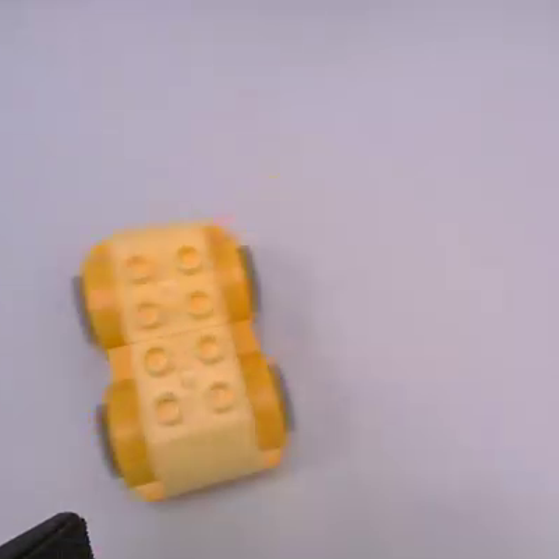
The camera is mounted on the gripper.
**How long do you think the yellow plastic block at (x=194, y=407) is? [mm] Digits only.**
86

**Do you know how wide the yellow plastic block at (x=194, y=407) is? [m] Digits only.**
0.048

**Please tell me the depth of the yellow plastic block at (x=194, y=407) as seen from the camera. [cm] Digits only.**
16.7

